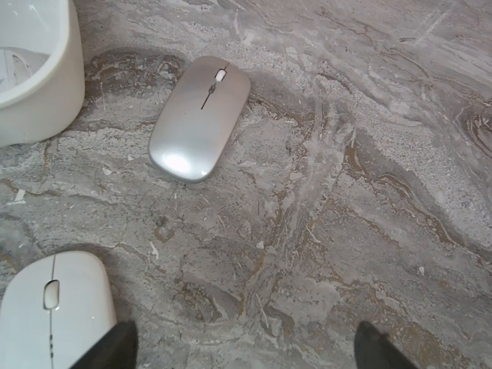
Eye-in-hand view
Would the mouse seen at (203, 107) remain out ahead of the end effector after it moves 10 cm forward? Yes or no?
yes
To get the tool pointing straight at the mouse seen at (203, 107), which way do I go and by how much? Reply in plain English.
Correction is 3.5 cm left and 4.3 cm up.
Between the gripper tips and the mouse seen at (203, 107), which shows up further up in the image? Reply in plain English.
The mouse seen at (203, 107) is further up in the image.
